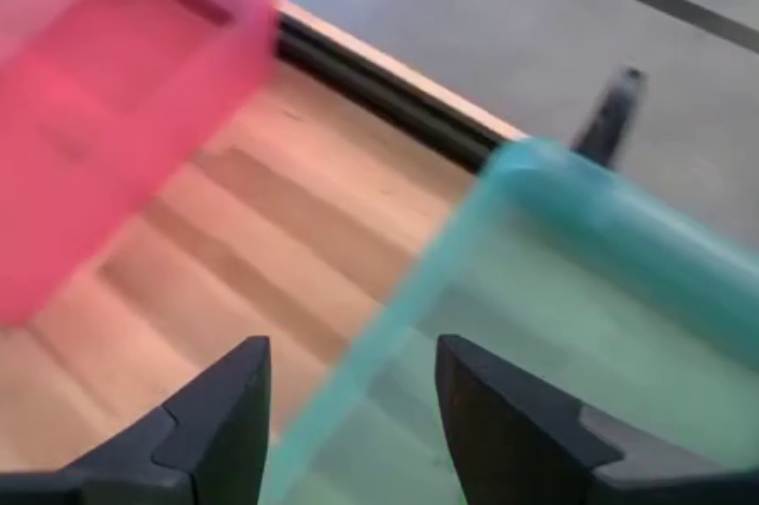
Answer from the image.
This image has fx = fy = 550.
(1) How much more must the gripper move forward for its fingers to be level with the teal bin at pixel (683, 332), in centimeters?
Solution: 16cm
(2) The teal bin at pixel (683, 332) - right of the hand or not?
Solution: yes
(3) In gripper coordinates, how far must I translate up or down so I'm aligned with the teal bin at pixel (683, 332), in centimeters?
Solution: 8cm down
